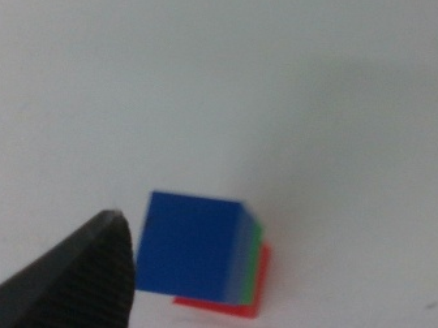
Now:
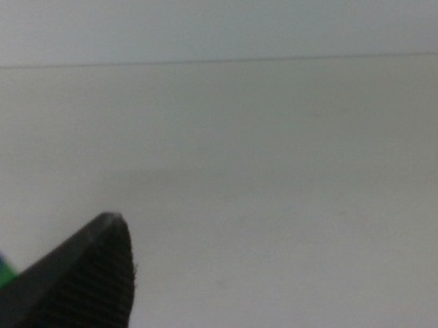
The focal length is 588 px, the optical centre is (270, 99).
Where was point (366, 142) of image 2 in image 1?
out of view
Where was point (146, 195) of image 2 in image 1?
[357, 99]
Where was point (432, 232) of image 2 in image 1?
out of view
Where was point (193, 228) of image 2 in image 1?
[425, 152]
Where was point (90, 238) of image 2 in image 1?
on the gripper
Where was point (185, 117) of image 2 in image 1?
out of view
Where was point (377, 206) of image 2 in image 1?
out of view
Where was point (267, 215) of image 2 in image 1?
out of view
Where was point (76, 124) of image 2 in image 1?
out of view
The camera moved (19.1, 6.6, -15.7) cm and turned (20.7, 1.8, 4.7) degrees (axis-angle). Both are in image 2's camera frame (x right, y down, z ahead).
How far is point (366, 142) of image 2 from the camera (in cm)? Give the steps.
Match in image 1: out of view, so can't triangulate
Depth ≈ 62.8 cm
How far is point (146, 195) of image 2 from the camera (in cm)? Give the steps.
Match in image 1: (357, 99)
Lens distortion: small
With the camera's turn undone = (357, 99) rotated by (-20.7, -1.8, -4.7) degrees = (352, 313)
Shift in x = 352 − 146 = 206 px
Pixels from centre = 352 − 270 = 82 px
Depth = (focal length × move right − pixels from centre × move ahead) / shift = (588 × 19.1 − 82 × (-15.7)) / 206 = (11230.8 − (-1287.4)) / 206 = 12518.2 / 206 = 60.8 cm
